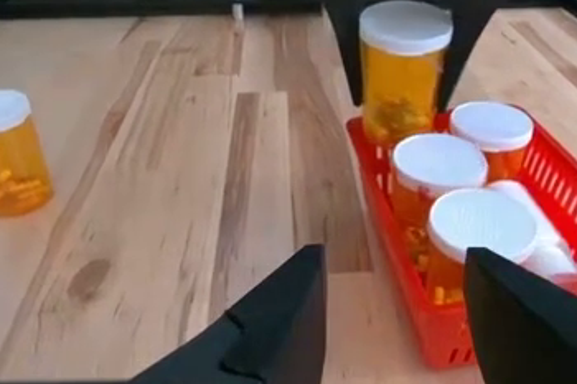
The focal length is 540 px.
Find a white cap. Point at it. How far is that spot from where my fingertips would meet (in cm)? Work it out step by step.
Where the fingertips would meet: pixel (404, 266), depth ≈ 10.9 cm
White cap: pixel (406, 27), depth ≈ 25.2 cm
Ahead = object depth - fingertip depth = 25.2 - 10.9 = 14.3 cm
Right of the fingertips ≈ 1.5 cm
Down from the fingertips ≈ -8.8 cm
Total distance = sqrt(ahead^2 + right^2 + down^2) = sqrt(14.3^2 + 1.5^2 + (-8.8)^2) = 16.9 cm
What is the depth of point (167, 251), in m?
0.30
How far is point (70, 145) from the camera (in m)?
0.40
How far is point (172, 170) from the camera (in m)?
0.37
